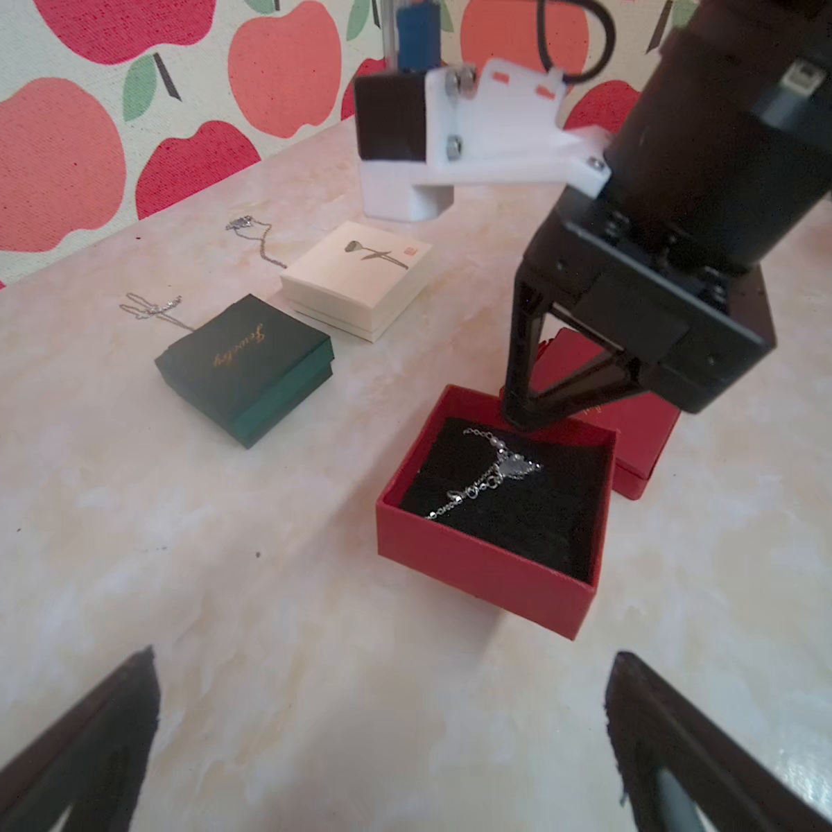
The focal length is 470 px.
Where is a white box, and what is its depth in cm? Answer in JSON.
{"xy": [354, 281], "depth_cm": 34.6}
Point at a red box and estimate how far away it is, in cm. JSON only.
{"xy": [479, 567], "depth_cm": 16.5}
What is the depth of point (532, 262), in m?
0.131
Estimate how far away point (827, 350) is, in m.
0.312
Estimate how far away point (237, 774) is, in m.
0.191
